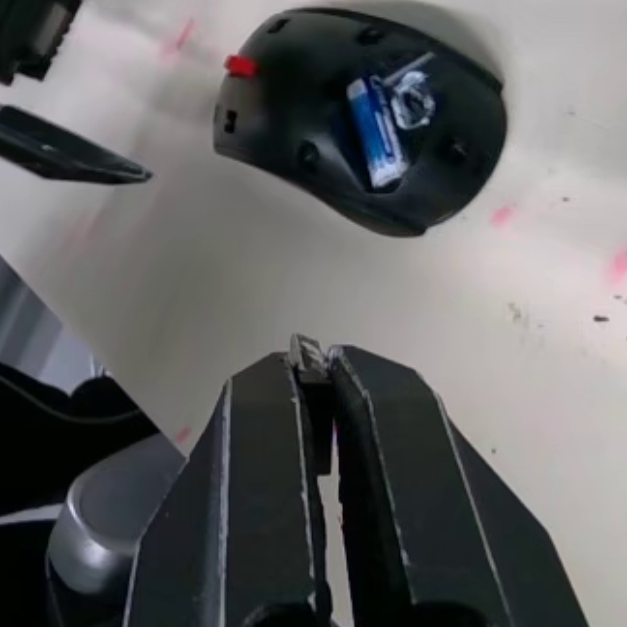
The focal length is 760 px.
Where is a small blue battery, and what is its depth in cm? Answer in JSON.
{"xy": [368, 101], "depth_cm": 21.8}
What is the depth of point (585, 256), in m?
0.195
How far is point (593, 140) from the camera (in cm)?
20.0
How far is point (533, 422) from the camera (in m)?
0.195
